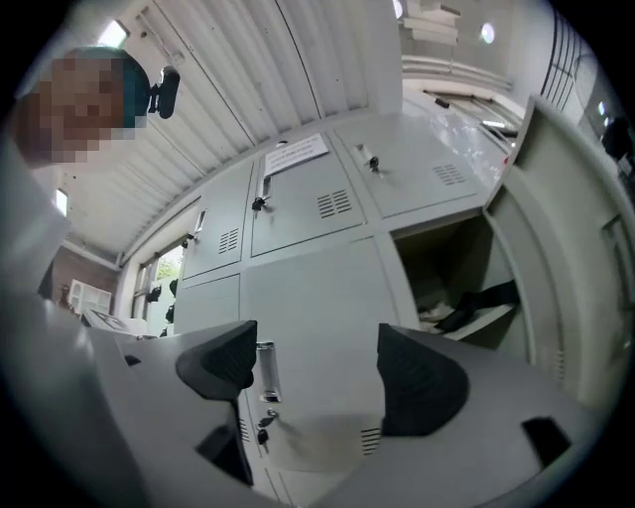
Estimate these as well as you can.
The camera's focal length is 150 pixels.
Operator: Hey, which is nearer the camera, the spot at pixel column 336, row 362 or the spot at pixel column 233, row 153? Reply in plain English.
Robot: That would be the spot at pixel column 336, row 362.
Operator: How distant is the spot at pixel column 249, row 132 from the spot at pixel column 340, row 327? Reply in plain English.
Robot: Straight line: 176.6 centimetres.
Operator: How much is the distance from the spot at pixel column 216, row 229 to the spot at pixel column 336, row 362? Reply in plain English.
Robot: The distance is about 46.6 centimetres.
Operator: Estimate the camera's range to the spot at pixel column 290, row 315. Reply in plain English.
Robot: Close to 25.1 centimetres.
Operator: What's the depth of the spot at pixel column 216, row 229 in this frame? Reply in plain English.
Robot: The camera is 41.0 centimetres from the spot at pixel column 216, row 229.
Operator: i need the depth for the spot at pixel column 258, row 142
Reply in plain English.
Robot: The depth is 130.3 centimetres.
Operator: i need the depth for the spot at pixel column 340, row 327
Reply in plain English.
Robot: Estimated at 22.1 centimetres.
